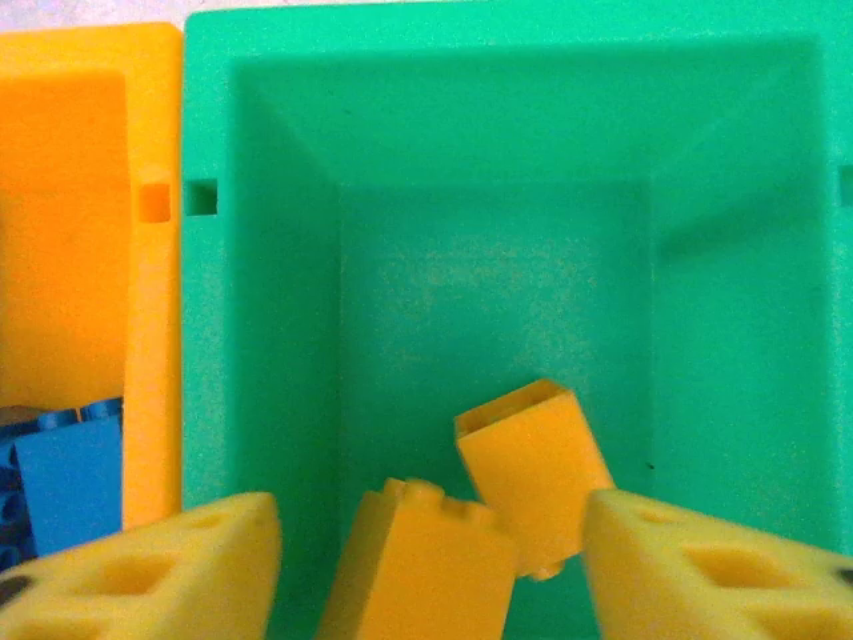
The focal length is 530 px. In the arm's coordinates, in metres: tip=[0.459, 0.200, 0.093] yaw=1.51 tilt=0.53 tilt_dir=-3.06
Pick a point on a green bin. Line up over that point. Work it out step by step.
Green bin: at (267, 267)
Where the gripper would land: (435, 489)
Error right in the picture ≈ -0.033 m
Error up in the picture ≈ 0.048 m
Picture right, in the arm's axes = (cos(yaw), sin(yaw)) = (cos(1.51), sin(1.51)) = (0.061, 0.998)
Picture up, in the arm's axes = (-sin(yaw), cos(yaw)) = (-0.998, 0.061)
Move = error right · picture right + error up · picture up = -0.033 · (0.061, 0.998) + 0.048 · (-0.998, 0.061) = (-0.050, -0.030) m
New position = tip + move = (0.459, 0.200) + (-0.050, -0.030) = (0.409, 0.170) m
Distance to move = √((-0.050)² + (-0.030)²) = 0.058 m
Already lined up (within 0.02 m)? 0.058 ≥ 0.02, so no
